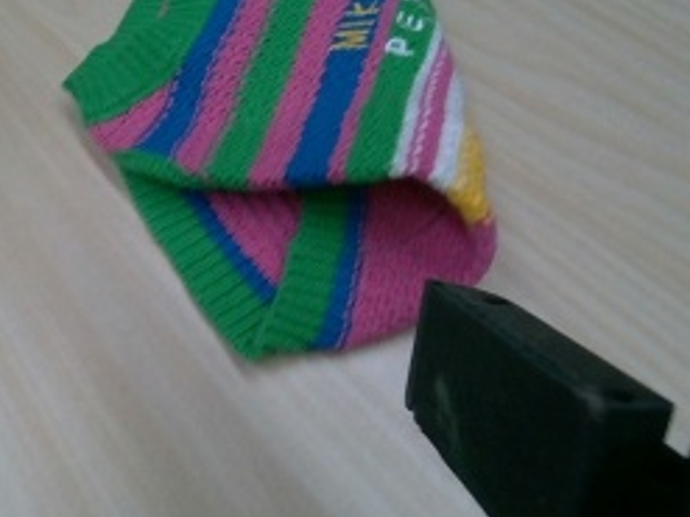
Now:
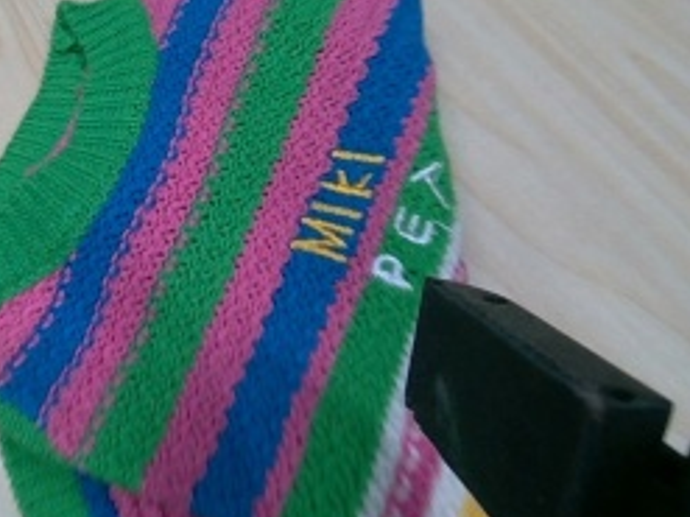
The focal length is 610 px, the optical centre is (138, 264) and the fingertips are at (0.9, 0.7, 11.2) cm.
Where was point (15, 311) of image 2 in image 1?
[139, 112]
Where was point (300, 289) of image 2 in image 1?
[339, 69]
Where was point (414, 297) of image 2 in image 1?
[416, 57]
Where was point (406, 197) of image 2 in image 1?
[402, 6]
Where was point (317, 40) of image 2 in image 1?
out of view
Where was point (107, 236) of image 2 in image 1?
[202, 54]
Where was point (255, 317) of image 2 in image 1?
[311, 89]
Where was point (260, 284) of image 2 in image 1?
[311, 73]
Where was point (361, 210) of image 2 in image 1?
[373, 19]
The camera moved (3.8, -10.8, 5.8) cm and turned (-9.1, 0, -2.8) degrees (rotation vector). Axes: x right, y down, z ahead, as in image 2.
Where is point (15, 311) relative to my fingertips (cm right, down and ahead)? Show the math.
Match in image 1: (139, 112)
Lens distortion: small
Without the rotation = (139, 112) rotated by (9.1, 0, 2.8) degrees = (149, 4)
Shift in y = 4 - 311 = -307 px
Pixels from centre = 4 - 264 = -260 px
Depth = (focal length * move down - pixels from centre * move ahead) / shift = (610 * (-10.8) - (-260) * 5.8) / (-307) = (-6588 - (-1508)) / (-307) = -5080 / (-307) = 16.5 cm
Right of the camera = (x - centre x) * depth / focal length = (15 - 138) * 16.5 / 610 = -3.3 cm
Down from the camera = (y - centre y) * depth / focal length = (311 - 264) * 16.5 / 610 = 1.3 cm
Offset = (right, down, depth) - fingertips = (-3.3, 1.3, 16.5) - (0.9, 0.7, 11.2) = (-4.2, 0.6, 5.3) cm
Between the fingers? no
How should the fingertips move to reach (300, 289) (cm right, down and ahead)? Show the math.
Match in image 1: (339, 69)
Lens distortion: small
Without the rotation = (339, 69) rotated by (9.1, 0, 2.8) degrees = (365, -33)
Shift in y = -33 - 289 = -322 px
Pixels from centre = -33 - 264 = -297 px
Depth = (focal length * move down - pixels from centre * move ahead) / shift = (610 * (-10.8) - (-297) * 5.8) / (-322) = (-6588 - (-1722.6)) / (-322) = -4865.4 / (-322) = 15.1 cm
Right of the camera = (x - centre x) * depth / focal length = (300 - 138) * 15.1 / 610 = 4.0 cm
Down from the camera = (y - centre y) * depth / focal length = (289 - 264) * 15.1 / 610 = 0.6 cm
Offset = (right, down, depth) - fingertips = (4.0, 0.6, 15.1) - (0.9, 0.7, 11.2) = (3.1, -0.1, 3.9) cm
Between the fingers? no
